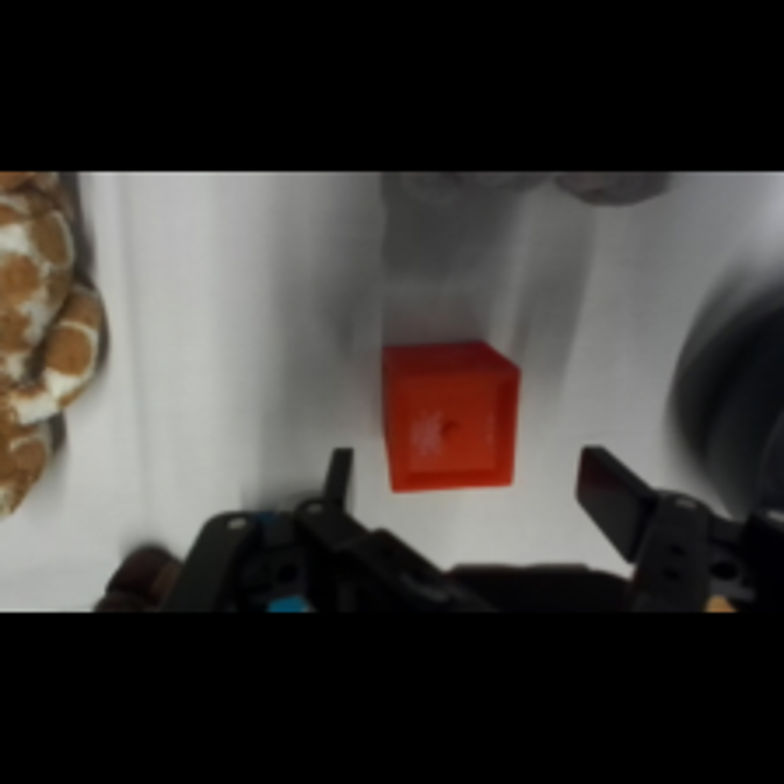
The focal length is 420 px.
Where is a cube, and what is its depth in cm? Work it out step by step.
Pixel: (449, 414)
Endpoints: (386, 418), (516, 418)
Span in the image = 516 - 386 = 130 px
Actual span ≈ 5.5 cm
Depth = focal length × actual span / span in the image = 420 × 5.5 / 130 = 17.8 cm
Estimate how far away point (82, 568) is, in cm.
25.2
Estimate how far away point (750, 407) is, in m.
0.19
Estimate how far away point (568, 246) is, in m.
0.21
